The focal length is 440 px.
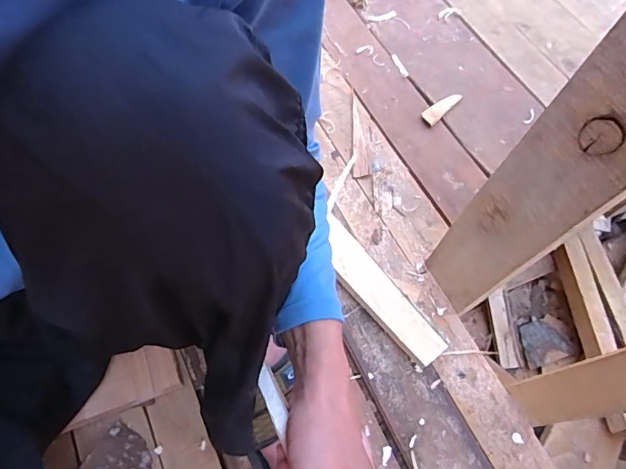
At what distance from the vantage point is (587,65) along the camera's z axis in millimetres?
340

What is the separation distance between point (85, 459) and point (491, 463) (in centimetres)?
48.5

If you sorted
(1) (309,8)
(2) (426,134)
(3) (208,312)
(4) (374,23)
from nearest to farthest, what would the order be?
(3) (208,312) < (1) (309,8) < (2) (426,134) < (4) (374,23)

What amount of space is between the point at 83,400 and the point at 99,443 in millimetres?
59

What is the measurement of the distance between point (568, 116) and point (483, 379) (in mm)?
367

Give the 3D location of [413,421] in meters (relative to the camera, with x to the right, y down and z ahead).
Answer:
(0.125, 0.235, 0.562)

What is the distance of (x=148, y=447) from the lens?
521 millimetres

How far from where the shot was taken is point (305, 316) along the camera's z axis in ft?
1.096

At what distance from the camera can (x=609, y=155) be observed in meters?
0.349

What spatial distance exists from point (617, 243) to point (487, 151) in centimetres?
59.8

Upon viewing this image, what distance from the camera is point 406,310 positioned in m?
0.587

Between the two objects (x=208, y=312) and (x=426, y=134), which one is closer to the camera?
(x=208, y=312)

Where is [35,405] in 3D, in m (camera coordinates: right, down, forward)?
(-0.260, 0.161, 0.402)

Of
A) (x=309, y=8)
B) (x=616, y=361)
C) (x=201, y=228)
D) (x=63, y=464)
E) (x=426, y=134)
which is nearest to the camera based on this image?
(x=201, y=228)

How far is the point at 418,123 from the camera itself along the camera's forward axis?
80.4 cm

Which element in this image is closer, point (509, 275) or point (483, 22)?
point (509, 275)

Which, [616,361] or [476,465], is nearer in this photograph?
[616,361]

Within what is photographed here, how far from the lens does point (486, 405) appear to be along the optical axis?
0.583 metres

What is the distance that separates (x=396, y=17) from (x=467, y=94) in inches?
9.82

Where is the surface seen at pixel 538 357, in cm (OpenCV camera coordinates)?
(47.1, 25.8, 95.1)

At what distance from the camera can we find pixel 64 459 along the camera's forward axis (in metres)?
0.502

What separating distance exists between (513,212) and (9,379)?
20.08 inches

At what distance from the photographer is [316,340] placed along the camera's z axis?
31.9cm
